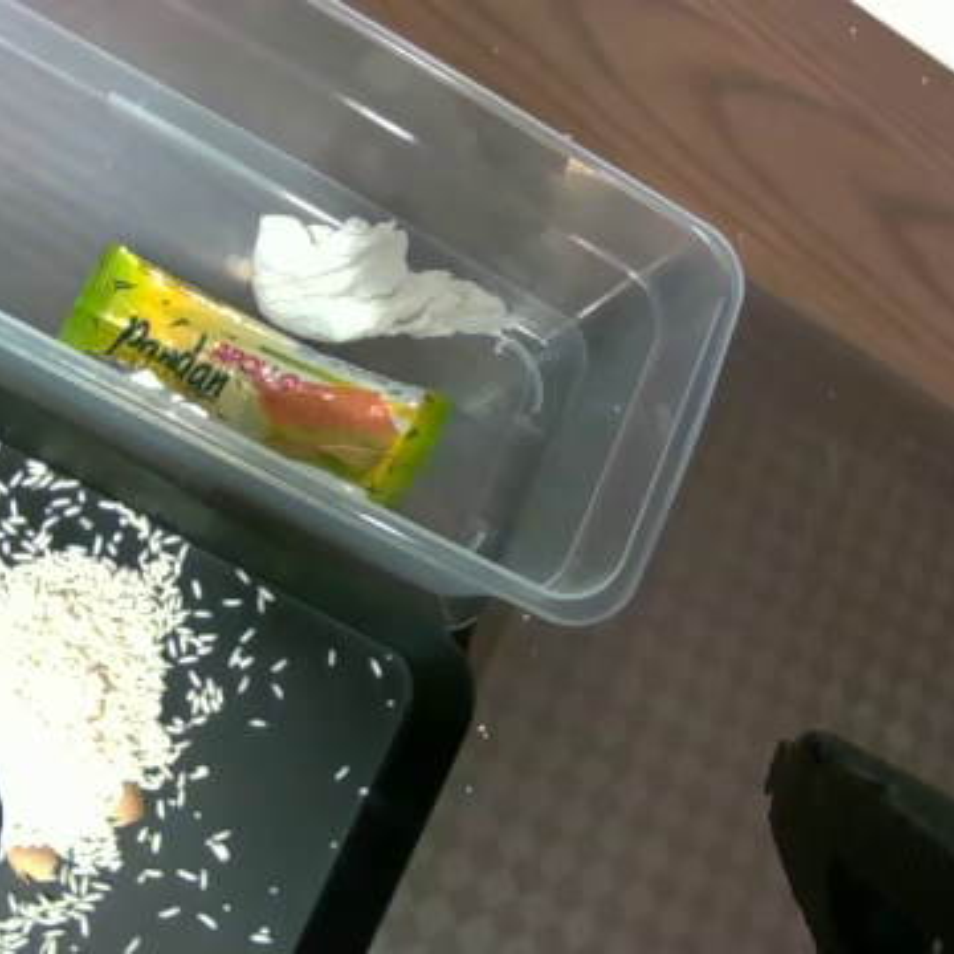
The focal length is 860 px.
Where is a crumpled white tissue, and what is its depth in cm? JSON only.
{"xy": [359, 279], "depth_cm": 30.3}
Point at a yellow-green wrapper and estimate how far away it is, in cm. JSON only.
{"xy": [253, 372], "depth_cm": 30.9}
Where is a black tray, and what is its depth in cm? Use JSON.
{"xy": [412, 730], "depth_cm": 31.0}
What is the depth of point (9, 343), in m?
0.209
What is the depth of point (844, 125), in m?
0.422
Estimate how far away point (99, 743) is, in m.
0.286
